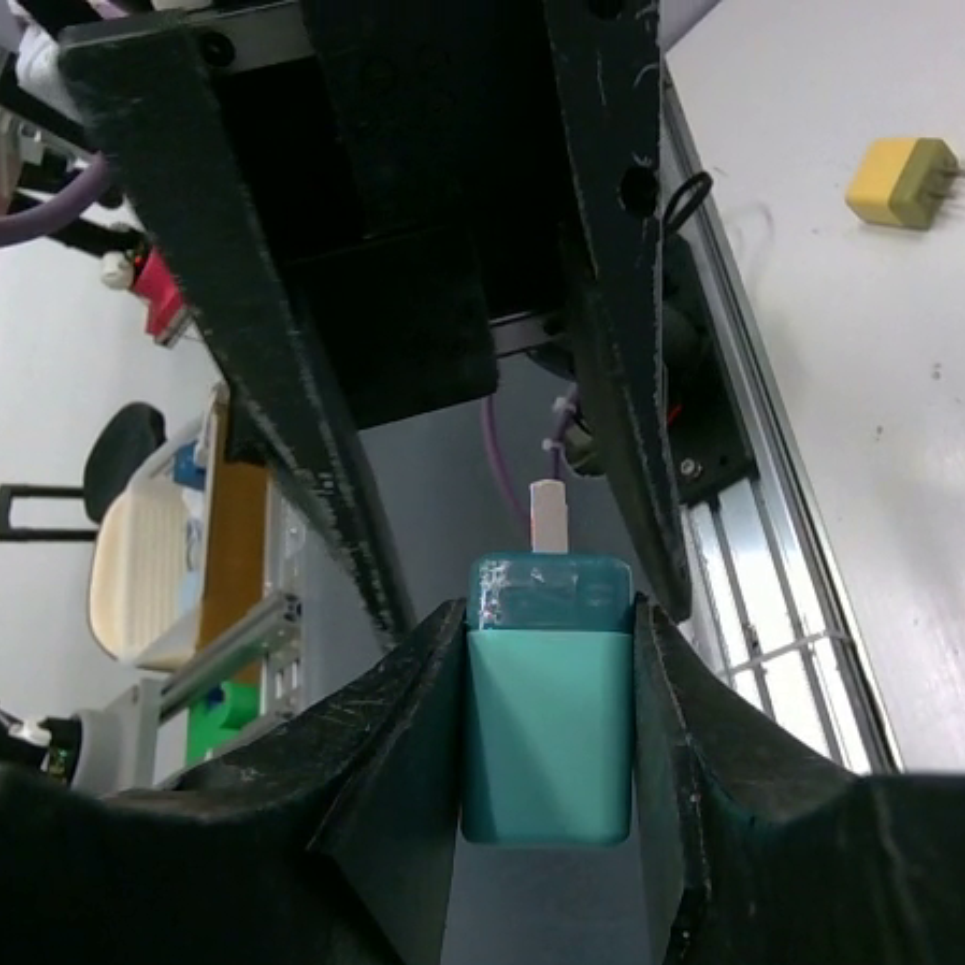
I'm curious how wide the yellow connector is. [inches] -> 1.9 in.
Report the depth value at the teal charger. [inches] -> 3.7 in.
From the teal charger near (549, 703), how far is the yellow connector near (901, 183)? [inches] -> 17.3 in.
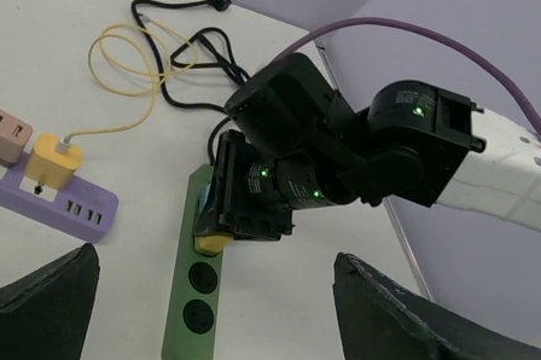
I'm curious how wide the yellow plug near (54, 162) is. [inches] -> 1.6 in.
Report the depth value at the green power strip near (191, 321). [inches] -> 19.1 in.
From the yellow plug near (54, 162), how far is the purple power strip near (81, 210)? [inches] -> 2.4 in.
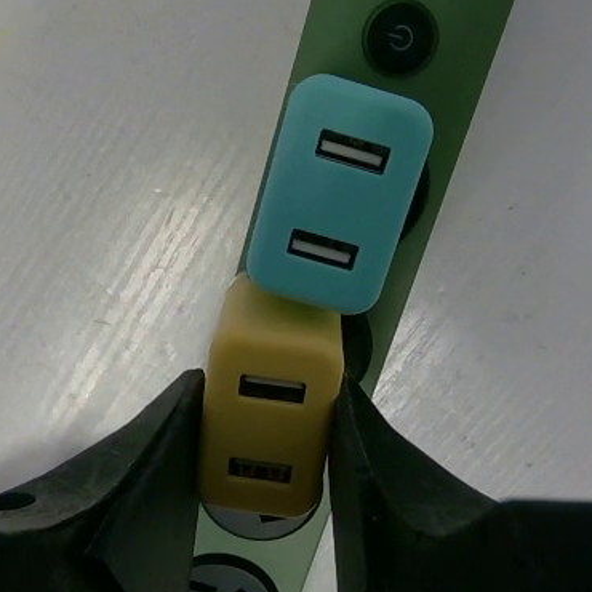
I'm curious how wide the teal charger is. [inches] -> 1.0 in.
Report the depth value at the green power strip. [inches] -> 5.2 in.
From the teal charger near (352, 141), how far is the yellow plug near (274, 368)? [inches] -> 1.7 in.
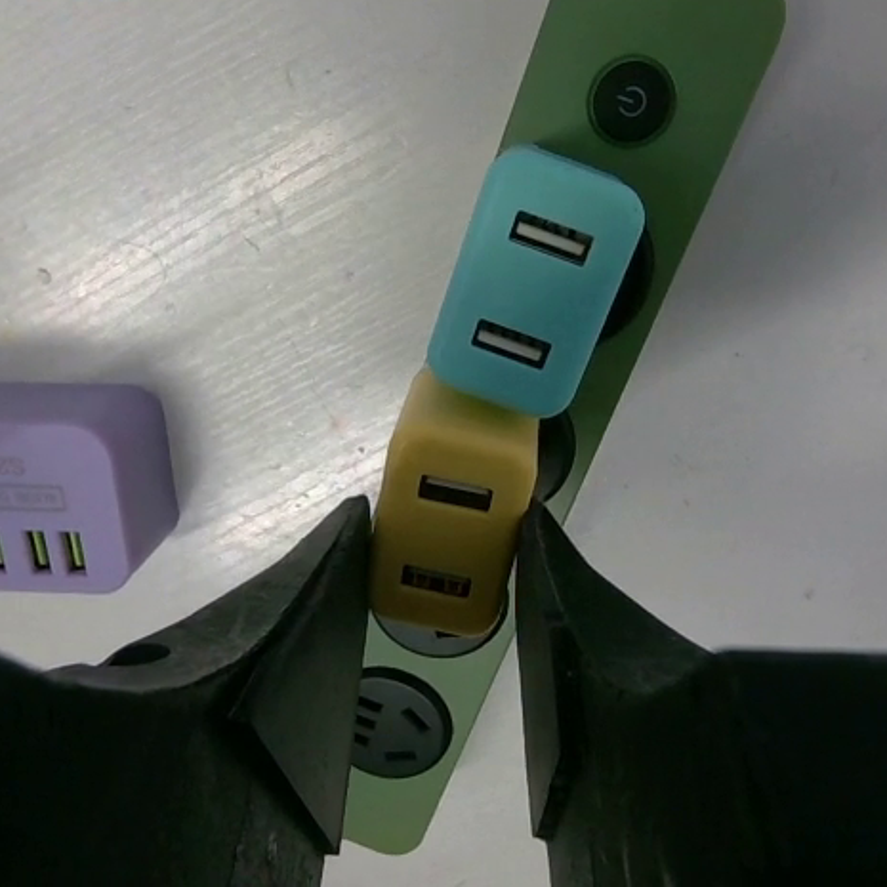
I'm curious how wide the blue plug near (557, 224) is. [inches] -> 1.1 in.
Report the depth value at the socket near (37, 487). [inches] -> 6.8 in.
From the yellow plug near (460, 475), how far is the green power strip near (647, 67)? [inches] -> 3.2 in.
